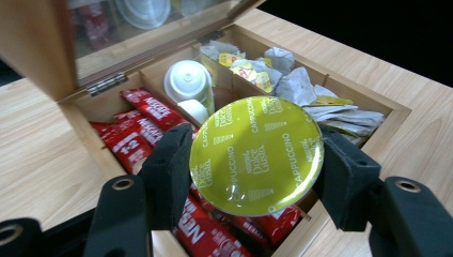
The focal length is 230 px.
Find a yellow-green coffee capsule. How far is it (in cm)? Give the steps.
Pixel: (256, 148)
Endpoints: (189, 156), (324, 156)
Size in pixels = 324 − 189 = 135 px
Physical size ≈ 4.5 cm
Depth = focal length × physical size / size in pixels = 230 × 4.5 / 135 = 7.7 cm
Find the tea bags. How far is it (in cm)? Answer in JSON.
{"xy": [298, 89], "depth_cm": 23.7}
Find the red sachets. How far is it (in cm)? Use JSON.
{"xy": [133, 137], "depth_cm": 18.0}
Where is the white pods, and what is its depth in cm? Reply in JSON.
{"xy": [187, 80], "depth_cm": 23.5}
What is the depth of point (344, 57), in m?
0.40
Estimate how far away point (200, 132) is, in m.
0.09
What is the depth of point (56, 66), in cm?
13.4
